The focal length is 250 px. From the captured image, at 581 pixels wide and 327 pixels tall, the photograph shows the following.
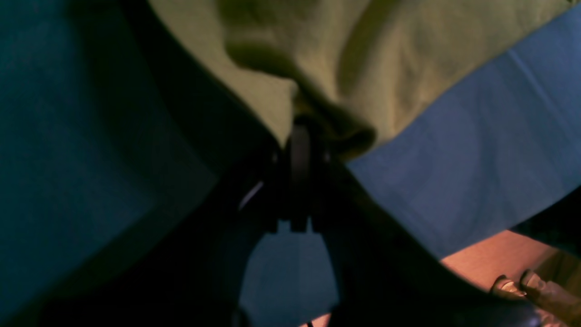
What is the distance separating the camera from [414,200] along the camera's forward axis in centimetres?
14.1

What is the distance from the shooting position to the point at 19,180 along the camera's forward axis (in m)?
0.095

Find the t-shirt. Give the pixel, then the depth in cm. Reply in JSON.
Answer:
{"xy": [362, 58], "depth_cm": 11.5}

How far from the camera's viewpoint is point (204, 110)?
105mm

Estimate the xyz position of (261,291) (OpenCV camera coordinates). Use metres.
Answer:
(-0.018, 0.066, 0.129)

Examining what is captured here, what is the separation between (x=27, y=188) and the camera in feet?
0.316

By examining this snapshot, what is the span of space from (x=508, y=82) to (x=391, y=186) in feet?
0.305

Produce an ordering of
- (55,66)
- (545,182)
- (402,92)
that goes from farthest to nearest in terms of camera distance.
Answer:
(545,182) → (402,92) → (55,66)

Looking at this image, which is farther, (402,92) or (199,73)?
(402,92)

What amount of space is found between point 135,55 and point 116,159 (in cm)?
4.3

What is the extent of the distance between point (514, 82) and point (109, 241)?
0.749 feet

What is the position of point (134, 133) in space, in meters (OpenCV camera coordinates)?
(-0.067, -0.014, 0.103)

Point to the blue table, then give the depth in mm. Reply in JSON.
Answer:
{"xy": [476, 150], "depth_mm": 145}

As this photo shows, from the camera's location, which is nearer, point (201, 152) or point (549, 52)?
point (201, 152)

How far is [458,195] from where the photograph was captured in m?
0.147

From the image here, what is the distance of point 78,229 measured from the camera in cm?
10.3

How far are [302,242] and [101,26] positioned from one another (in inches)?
5.00

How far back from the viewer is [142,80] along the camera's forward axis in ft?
0.326

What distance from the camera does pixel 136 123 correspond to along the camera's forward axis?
0.102 metres
